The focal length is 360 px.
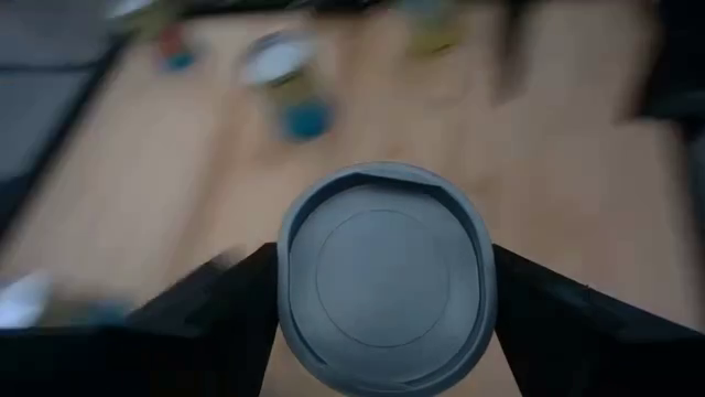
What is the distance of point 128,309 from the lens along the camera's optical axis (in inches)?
14.54

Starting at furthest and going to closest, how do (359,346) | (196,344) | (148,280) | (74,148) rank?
(74,148), (148,280), (359,346), (196,344)

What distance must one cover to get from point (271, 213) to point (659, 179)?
1.232 feet

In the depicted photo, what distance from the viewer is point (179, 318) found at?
0.060m

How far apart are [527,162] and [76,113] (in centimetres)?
62.6

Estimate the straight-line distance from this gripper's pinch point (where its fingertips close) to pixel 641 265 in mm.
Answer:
298

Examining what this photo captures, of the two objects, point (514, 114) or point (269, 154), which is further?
point (269, 154)

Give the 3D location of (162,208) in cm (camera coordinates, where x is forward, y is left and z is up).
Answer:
(42.0, 22.8, -0.8)

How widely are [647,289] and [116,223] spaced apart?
21.44 inches

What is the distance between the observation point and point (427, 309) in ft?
0.318

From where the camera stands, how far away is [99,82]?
21.85 inches

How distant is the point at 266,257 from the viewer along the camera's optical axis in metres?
0.092

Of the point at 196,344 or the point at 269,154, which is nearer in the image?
the point at 196,344

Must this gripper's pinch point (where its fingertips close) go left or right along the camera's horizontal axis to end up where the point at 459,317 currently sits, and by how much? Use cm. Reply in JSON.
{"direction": "right", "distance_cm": 1.8}

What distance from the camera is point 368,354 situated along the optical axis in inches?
3.70

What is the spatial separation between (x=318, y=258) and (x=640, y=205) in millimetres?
341

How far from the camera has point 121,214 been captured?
0.429 metres

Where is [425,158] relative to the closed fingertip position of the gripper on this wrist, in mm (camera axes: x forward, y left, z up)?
(269, -65, 66)

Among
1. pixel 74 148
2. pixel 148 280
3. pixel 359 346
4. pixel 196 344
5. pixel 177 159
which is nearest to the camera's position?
pixel 196 344

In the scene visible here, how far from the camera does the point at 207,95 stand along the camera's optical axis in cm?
49.1

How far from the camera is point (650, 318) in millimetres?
64

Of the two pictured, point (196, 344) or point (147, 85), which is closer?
point (196, 344)

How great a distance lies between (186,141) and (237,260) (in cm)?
19.2

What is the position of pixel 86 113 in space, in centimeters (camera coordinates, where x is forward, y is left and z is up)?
(53.0, 40.4, 13.4)

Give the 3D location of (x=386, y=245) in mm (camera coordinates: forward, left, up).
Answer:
(103, -9, -12)

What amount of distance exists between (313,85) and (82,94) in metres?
0.427

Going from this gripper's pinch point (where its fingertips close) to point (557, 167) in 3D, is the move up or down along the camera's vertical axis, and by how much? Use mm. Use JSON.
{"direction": "up", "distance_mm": 53}
